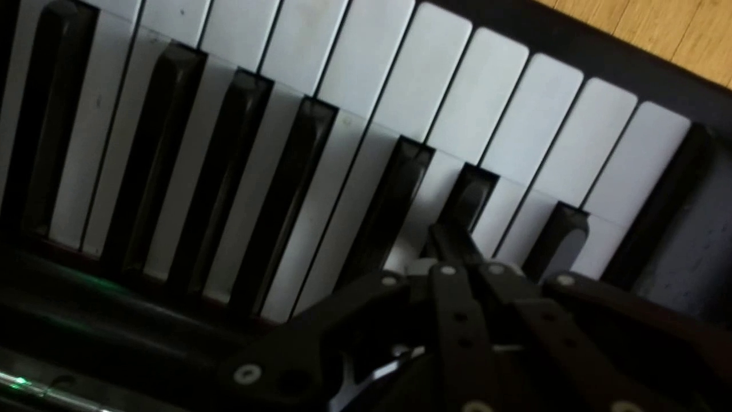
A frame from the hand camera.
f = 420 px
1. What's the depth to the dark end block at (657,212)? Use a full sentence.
Seen from the camera, the dark end block at (657,212) lies at a depth of 17.0 cm.
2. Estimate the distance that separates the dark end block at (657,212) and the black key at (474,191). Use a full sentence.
The 3D distance between the dark end block at (657,212) and the black key at (474,191) comes to 7.5 cm.
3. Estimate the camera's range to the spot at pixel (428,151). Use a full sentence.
The spot at pixel (428,151) appears at a camera distance of 17.1 cm.
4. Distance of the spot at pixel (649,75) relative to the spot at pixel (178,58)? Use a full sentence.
In the real scene, the spot at pixel (178,58) and the spot at pixel (649,75) are separated by 19.0 cm, point to point.
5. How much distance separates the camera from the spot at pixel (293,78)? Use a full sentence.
The camera is separated from the spot at pixel (293,78) by 16.5 cm.
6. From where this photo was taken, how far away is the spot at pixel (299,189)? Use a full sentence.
The distance between the lens and the spot at pixel (299,189) is 17.3 cm.
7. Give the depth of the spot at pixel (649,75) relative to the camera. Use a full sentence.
The distance between the camera and the spot at pixel (649,75) comes out to 17.6 cm.
